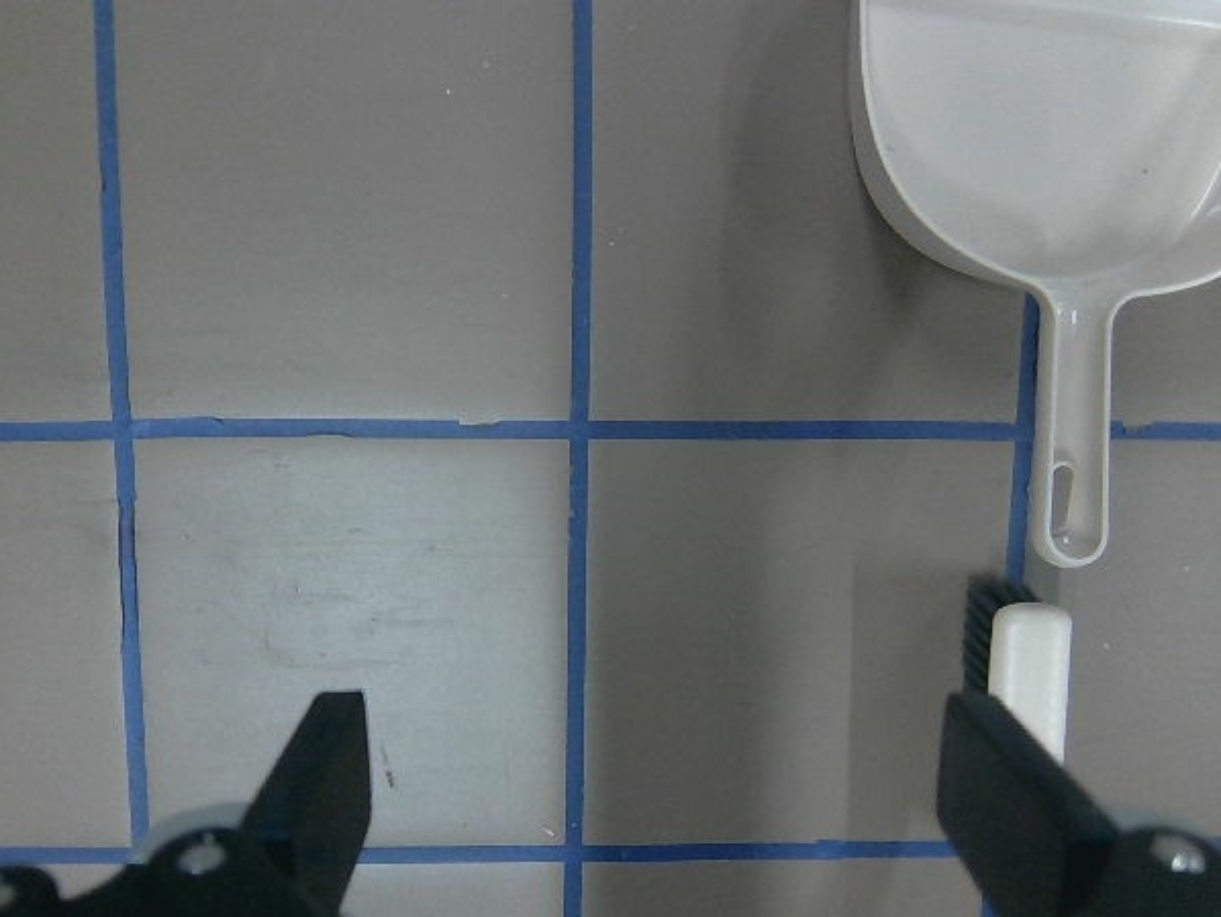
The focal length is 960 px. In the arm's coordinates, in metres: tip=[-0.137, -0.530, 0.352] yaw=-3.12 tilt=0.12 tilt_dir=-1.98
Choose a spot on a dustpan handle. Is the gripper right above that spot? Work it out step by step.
Dustpan handle: at (1072, 387)
Spot straight below the gripper: (588, 497)
Offset right in the picture ≈ 0.219 m
Offset up in the picture ≈ 0.054 m
Picture right, in the arm's axes = (cos(yaw), sin(yaw)) = (cos(-3.12), sin(-3.12)) = (-1.000, -0.022)
Picture up, in the arm's axes = (-sin(yaw), cos(yaw)) = (0.022, -1.000)
Move = offset right × picture right + offset up × picture up = 0.219 × (-1.000, -0.022) + 0.054 × (0.022, -1.000) = (-0.218, -0.059) m
New position = tip + move = (-0.137, -0.530) + (-0.218, -0.059) = (-0.355, -0.589) m
Distance to move = √((-0.218)² + (-0.059)²) = 0.226 m
Lined up (within 0.02 m)? 0.226 ≥ 0.02, so no
